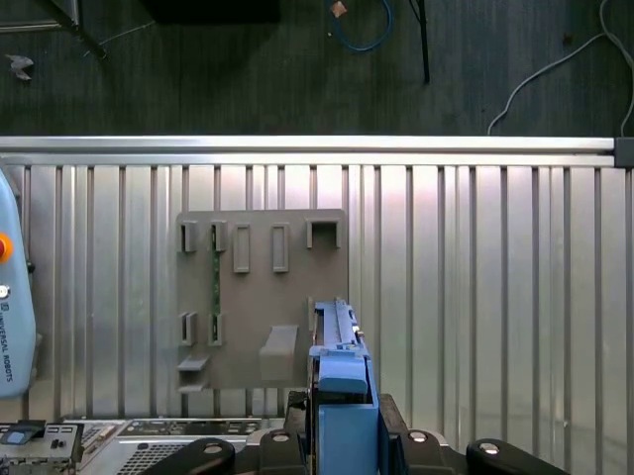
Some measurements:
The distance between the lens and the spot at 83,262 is 48.2 cm.
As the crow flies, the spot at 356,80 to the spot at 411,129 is 24.9 cm.
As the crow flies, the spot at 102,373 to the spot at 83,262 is 14.0 cm.
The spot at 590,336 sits 48.7 cm from the camera.
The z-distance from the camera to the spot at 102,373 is 48.2 cm.
